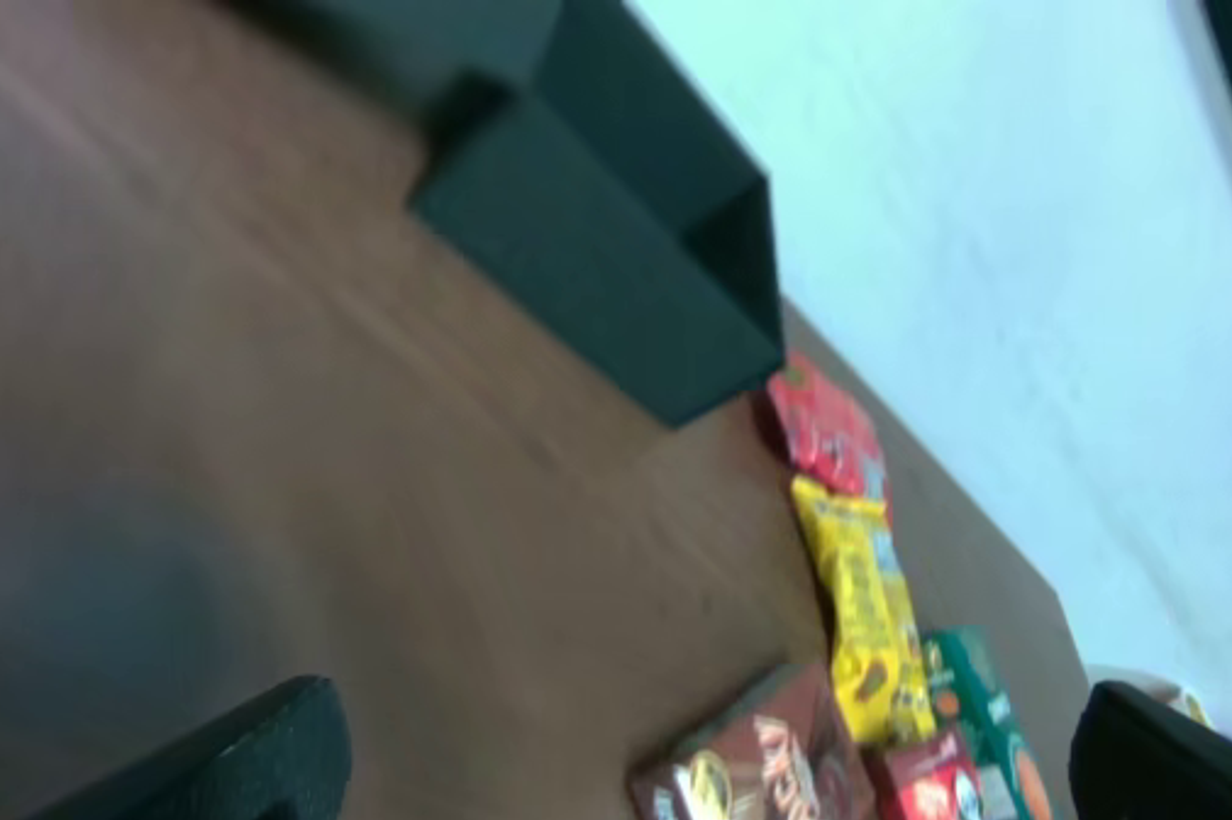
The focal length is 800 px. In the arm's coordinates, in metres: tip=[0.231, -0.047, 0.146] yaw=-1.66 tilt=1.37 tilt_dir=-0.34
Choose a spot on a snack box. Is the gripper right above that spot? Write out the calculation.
Snack box: pixel (755, 796)
Where the gripper would land: below the picture
Error right in the picture ≈ 0.193 m
Error up in the picture ≈ 0.080 m
Picture right, in the arm's axes = (cos(yaw), sin(yaw)) = (cos(-1.66), sin(-1.66)) = (-0.089, -0.996)
Picture up, in the arm's axes = (-sin(yaw), cos(yaw)) = (0.996, -0.089)
Move = error right * picture right + error up * picture up = 0.193 * (-0.089, -0.996) + 0.080 * (0.996, -0.089) = (0.063, -0.199) m
Target = tip + move = (0.231, -0.047) + (0.063, -0.199) = (0.294, -0.246) m
Length of the move = sqrt(0.063^2 + (-0.199)^2) = 0.209 m
Lined up (within 0.02 m)? 0.209 >= 0.02, so no
